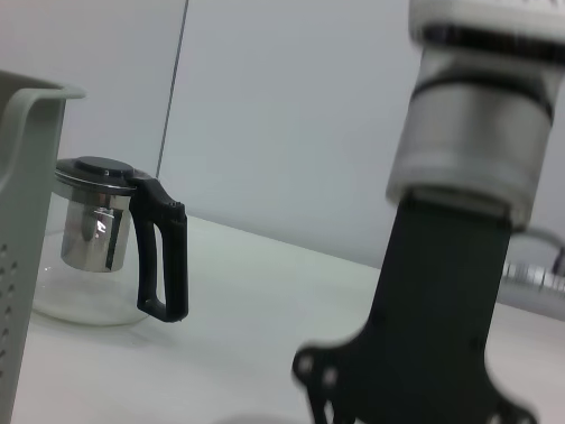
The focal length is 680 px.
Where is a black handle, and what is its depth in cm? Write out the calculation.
Position in the image: (153, 208)
Edges: (158, 180), (160, 319)
Size in pixels = sqrt((160 - 158)**2 + (319 - 180)**2) = 139 px
Actual size ~ 10.7 cm
Distance from the camera = focal length * actual size / size in pixels = 680 * 10.7 / 139 = 52.3 cm
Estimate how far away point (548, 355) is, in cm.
68.9
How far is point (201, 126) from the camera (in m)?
0.94
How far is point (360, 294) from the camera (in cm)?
76.2
